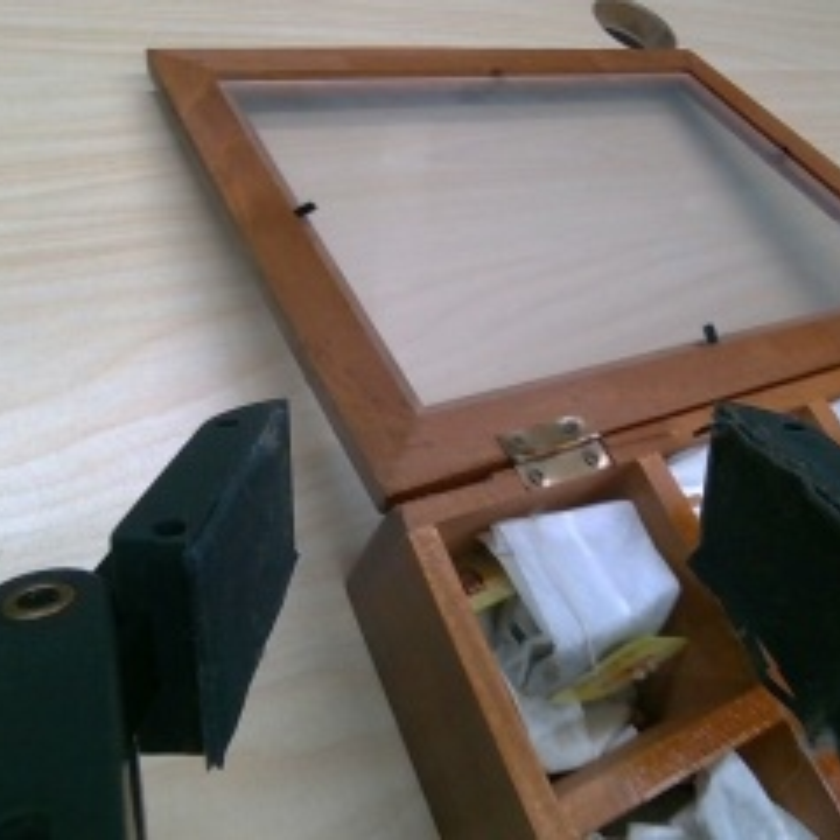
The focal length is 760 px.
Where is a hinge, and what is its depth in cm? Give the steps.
Location: (554, 449)
Endpoints: (547, 425), (563, 479)
Size in the image = √((563 - 547)² + (479 - 425)²) = 56 px
Actual size ≈ 1.4 cm
Distance = focal length × actual size / size in the image = 760 × 1.4 / 56 = 19.0 cm
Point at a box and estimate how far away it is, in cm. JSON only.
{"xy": [568, 253], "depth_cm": 29.0}
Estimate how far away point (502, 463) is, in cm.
17.2
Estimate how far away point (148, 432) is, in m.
0.202
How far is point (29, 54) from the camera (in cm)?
25.8
